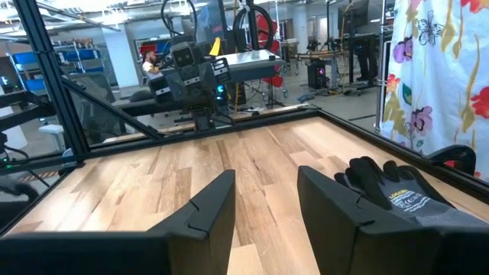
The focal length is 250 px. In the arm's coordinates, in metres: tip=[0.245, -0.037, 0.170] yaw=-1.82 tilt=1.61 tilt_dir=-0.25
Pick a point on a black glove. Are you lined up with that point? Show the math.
Black glove: at (397, 190)
Going straight down, the gripper lands: below the image
Error right in the image ≈ 0.197 m
Error up in the image ≈ 0.223 m
Image right, in the arm's axes = (cos(yaw), sin(yaw)) = (cos(-1.82), sin(-1.82)) = (-0.247, -0.969)
Image up, in the arm's axes = (-sin(yaw), cos(yaw)) = (0.969, -0.247)
Move = error right · image right + error up · image up = 0.197 · (-0.247, -0.969) + 0.223 · (0.969, -0.247) = (0.167, -0.246) m
Target = tip + move = (0.245, -0.037) + (0.167, -0.246) = (0.412, -0.283) m
Distance to move = √(0.167² + (-0.246)²) = 0.297 m
Lined up (within 0.02 m)? 0.297 ≥ 0.02, so no
